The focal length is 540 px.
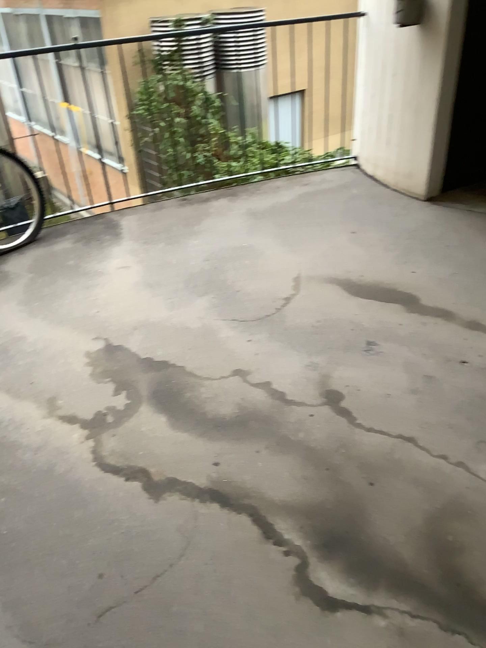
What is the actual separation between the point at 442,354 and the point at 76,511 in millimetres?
1487

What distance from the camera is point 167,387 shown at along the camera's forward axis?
82.0 inches

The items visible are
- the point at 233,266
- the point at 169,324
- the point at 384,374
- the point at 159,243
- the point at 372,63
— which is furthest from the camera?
the point at 372,63

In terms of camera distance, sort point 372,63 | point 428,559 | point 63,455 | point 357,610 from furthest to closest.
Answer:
point 372,63 > point 63,455 > point 428,559 > point 357,610

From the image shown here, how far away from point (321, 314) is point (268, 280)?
405mm

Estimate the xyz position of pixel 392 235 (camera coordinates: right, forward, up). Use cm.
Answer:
(87, 310, 47)

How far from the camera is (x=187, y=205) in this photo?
12.2 feet

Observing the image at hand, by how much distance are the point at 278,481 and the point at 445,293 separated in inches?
54.3

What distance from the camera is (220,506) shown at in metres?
1.61

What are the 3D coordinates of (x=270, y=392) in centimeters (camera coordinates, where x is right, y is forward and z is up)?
(11, 203, -28)

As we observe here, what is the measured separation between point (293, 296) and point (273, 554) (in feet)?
4.50

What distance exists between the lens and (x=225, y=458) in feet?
5.80

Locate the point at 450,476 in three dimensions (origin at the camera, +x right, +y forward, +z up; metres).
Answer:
(0.64, 1.65, -0.49)

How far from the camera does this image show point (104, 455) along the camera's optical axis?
1.80 metres

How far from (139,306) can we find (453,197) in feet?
7.23

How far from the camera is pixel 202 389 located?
2059 millimetres

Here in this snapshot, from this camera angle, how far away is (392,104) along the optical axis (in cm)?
351

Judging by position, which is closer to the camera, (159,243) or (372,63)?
(159,243)

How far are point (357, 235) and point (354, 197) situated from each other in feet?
1.97

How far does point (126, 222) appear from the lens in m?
3.50

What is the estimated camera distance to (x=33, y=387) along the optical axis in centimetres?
212

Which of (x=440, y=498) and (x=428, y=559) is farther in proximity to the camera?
(x=440, y=498)

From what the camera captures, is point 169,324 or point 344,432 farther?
point 169,324
